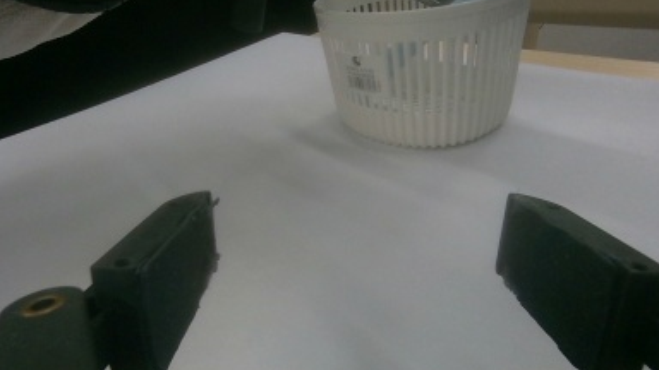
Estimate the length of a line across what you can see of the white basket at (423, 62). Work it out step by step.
Real size: about 13.7 cm
Edges: (328, 64), (517, 64)
Size in pixels = 517 - 328 = 189 px
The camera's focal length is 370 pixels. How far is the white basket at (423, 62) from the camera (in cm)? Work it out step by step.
Distance from the camera = focal length * real size / size in pixels = 370 * 13.7 / 189 = 26.8 cm
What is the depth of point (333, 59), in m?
0.29
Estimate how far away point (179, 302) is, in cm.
7.5
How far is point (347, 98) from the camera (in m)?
0.30
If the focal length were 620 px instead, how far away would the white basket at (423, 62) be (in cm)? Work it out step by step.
Distance from the camera = focal length * real size / size in pixels = 620 * 13.7 / 189 = 44.9 cm
